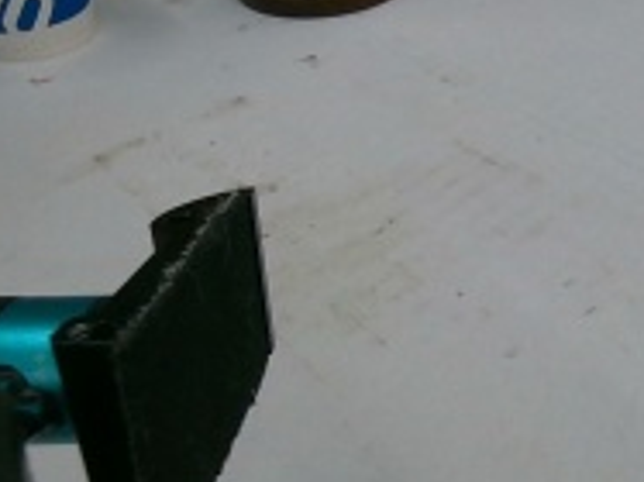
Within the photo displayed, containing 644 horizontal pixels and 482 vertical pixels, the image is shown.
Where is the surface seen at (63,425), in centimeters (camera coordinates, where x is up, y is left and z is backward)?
(-1.9, 2.6, -8.4)

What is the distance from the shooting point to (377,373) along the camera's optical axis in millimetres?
232

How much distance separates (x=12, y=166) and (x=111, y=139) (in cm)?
4.2

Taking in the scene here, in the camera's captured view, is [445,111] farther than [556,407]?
Yes

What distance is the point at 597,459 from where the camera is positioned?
0.20 meters

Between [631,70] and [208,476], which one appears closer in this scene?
[208,476]

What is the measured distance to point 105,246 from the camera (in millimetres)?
302

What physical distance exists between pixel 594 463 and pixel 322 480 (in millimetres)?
75

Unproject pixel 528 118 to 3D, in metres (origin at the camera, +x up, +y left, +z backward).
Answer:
(0.056, -0.094, -0.332)

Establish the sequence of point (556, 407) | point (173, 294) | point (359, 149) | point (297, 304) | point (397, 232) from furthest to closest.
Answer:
point (359, 149)
point (397, 232)
point (297, 304)
point (556, 407)
point (173, 294)

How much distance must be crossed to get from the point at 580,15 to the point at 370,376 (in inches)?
10.83

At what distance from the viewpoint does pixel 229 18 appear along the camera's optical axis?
45.2 centimetres

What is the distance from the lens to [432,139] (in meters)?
0.33

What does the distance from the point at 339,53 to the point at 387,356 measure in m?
0.21

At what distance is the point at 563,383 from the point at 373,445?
6.0cm

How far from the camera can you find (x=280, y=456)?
0.21m

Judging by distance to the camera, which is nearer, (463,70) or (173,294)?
(173,294)

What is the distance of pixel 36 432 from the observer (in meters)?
0.08

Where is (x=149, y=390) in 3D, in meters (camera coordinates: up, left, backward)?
(-0.015, 0.017, -0.080)

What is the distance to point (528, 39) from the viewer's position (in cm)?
39.1

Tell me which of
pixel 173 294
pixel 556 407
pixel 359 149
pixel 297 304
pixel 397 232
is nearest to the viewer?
pixel 173 294

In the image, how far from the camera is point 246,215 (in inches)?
4.36

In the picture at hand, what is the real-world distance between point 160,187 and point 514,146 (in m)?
0.15
